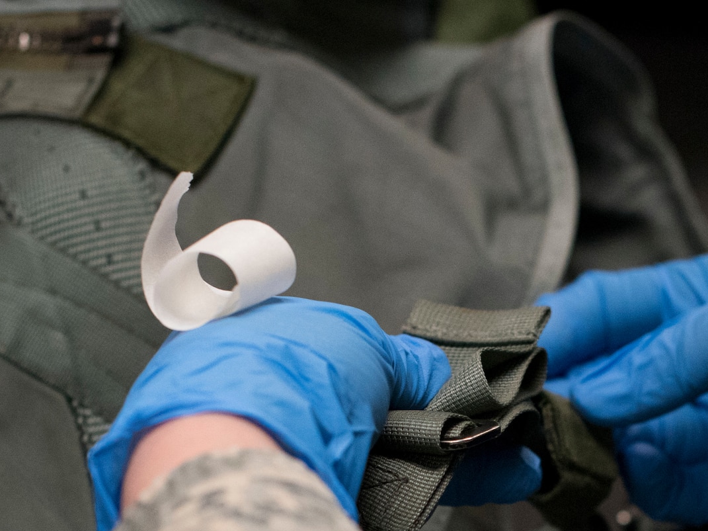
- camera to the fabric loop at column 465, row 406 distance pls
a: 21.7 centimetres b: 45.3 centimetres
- b
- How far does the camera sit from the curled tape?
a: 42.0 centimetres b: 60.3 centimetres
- a
